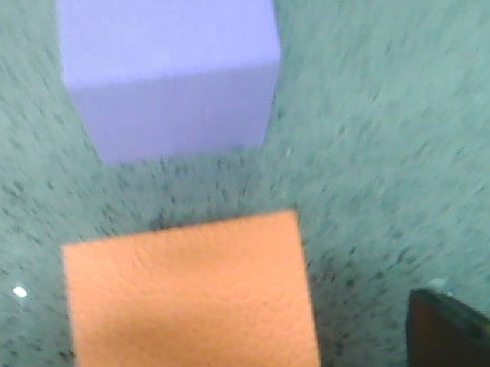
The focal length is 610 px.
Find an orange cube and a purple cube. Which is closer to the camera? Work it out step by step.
Orange cube: at (194, 330), depth: about 14.5 cm
Purple cube: at (166, 24), depth: about 17.0 cm
Comparison: 14.5 < 17.0
Closer to the camera: orange cube
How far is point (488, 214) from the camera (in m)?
0.21
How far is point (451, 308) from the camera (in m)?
0.10
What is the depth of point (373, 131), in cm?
22.4
